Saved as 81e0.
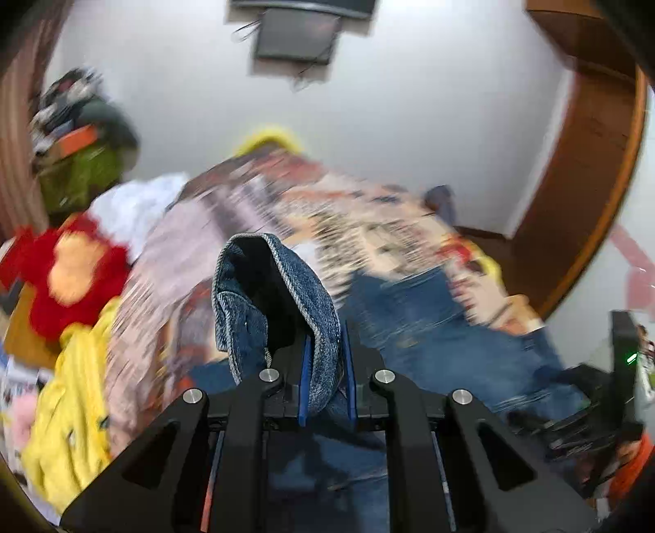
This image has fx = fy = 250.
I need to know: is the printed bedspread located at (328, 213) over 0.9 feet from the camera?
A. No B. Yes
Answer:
B
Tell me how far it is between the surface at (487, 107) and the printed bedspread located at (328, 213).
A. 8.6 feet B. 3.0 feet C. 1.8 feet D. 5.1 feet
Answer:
D
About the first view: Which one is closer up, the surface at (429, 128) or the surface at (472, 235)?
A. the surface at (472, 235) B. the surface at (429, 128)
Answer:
B
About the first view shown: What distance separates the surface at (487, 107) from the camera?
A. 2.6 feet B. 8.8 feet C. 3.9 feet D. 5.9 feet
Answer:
C
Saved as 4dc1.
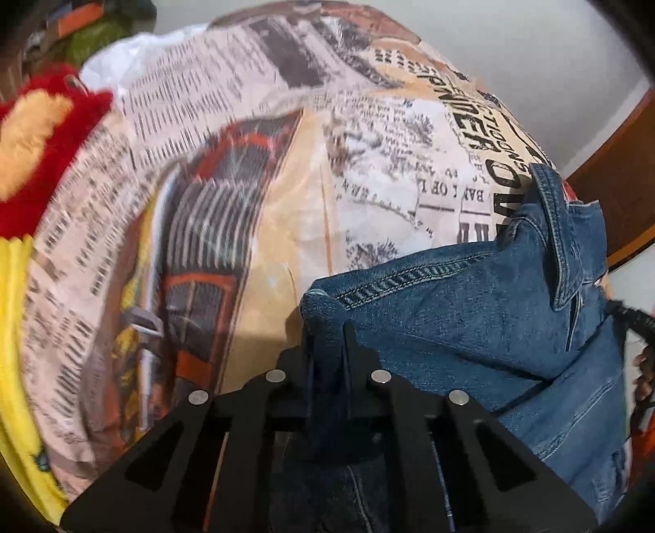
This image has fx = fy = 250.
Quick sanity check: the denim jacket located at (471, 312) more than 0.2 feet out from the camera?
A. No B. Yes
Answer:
B
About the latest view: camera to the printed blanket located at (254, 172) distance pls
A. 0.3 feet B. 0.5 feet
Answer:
B
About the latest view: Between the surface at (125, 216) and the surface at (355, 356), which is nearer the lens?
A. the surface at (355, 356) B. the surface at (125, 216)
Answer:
A
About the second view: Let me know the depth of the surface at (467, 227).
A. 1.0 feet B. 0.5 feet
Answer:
B
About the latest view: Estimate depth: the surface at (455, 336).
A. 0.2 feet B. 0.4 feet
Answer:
B
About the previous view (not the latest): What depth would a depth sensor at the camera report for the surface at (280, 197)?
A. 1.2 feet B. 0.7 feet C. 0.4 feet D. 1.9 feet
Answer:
D
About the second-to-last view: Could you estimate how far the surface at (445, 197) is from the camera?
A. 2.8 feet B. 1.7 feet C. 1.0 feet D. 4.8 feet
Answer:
D
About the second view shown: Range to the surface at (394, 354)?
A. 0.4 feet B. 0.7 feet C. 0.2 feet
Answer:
A
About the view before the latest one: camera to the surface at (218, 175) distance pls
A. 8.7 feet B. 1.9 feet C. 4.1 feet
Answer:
B
